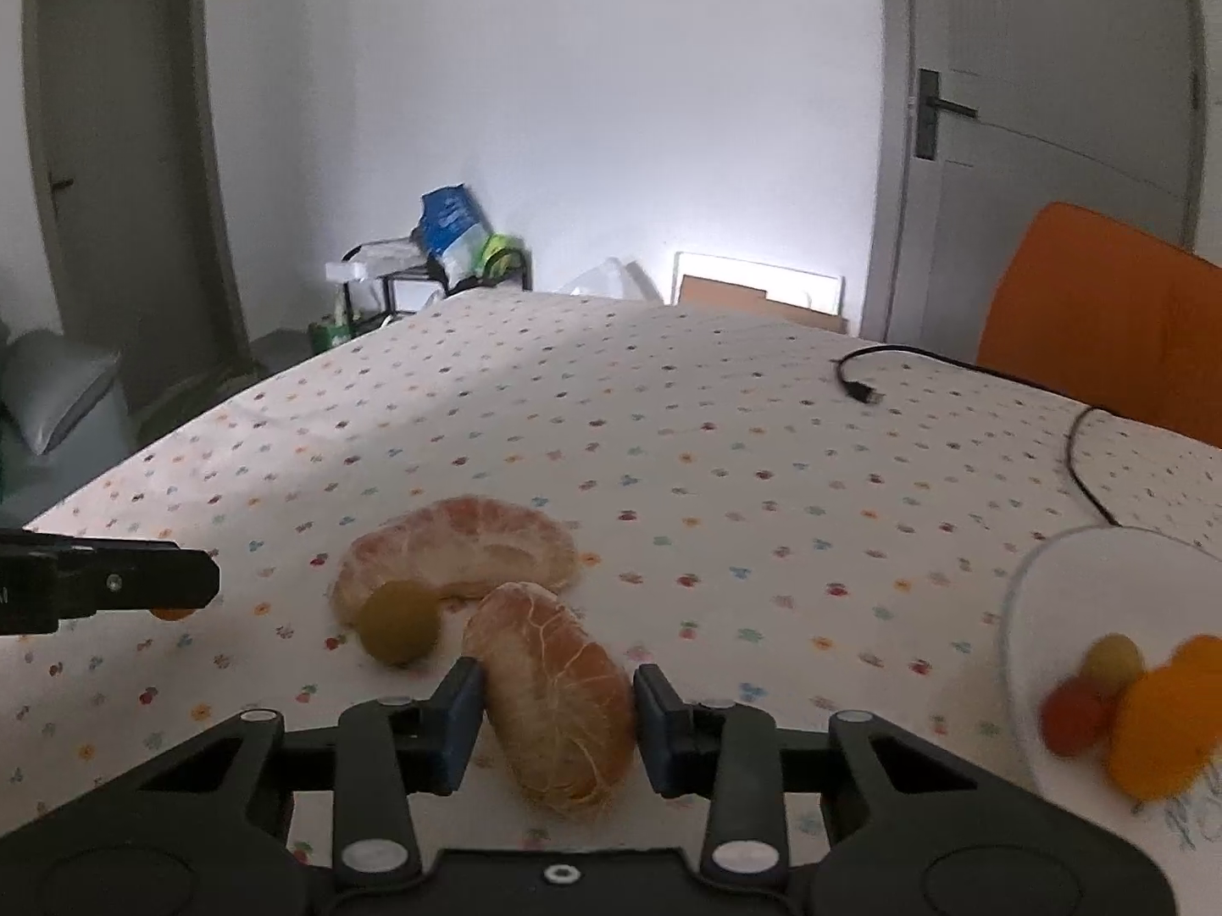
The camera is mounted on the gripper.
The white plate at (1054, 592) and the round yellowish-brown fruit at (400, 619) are 8.5 in apart.
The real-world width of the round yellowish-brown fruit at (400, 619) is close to 1.1 in.
